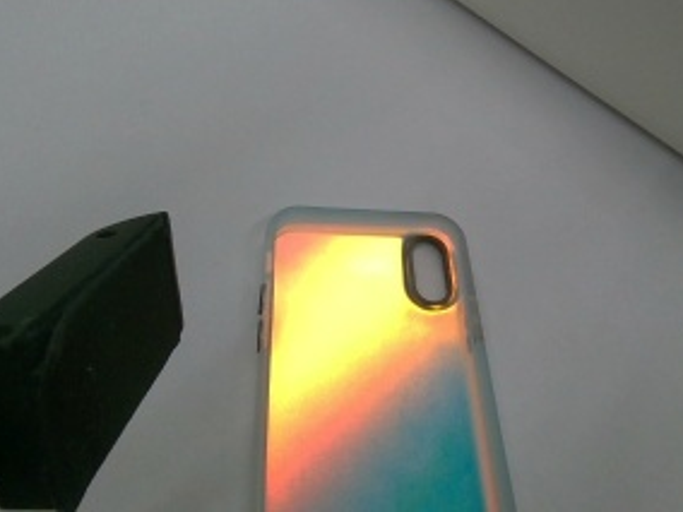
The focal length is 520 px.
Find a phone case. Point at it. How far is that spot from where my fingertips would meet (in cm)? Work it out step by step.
Where the fingertips would meet: at (426, 233), depth: about 11.2 cm
Phone case: at (378, 412), depth: about 16.5 cm
Forward = object depth - fingertip depth = 16.5 - 11.2 = 5.3 cm
Right of the fingertips: about -1.0 cm
Down from the fingertips: about 5.8 cm
Total distance = sqrt(forward^2 + right^2 + down^2) = sqrt(5.3^2 + (-1.0)^2 + 5.8^2) = 7.9 cm
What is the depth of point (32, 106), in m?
0.21
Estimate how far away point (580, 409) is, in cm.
18.0
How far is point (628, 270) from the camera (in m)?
0.22
